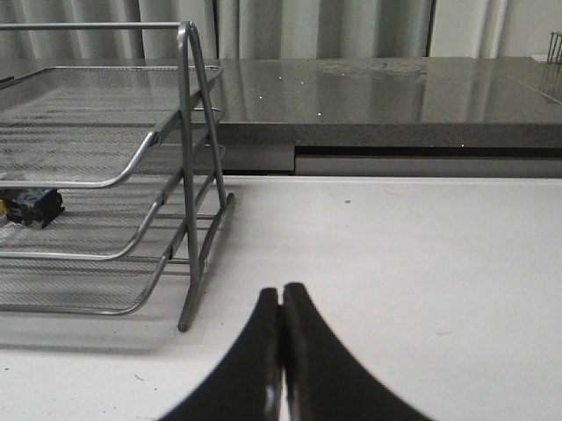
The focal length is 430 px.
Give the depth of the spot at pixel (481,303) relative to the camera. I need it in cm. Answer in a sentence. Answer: Along the camera's viewing axis, the spot at pixel (481,303) is 44 cm out.
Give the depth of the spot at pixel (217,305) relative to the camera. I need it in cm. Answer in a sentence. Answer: Along the camera's viewing axis, the spot at pixel (217,305) is 44 cm out.
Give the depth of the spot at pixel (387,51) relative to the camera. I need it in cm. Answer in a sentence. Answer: Along the camera's viewing axis, the spot at pixel (387,51) is 118 cm out.
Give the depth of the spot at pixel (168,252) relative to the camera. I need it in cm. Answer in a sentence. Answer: Along the camera's viewing axis, the spot at pixel (168,252) is 40 cm out.
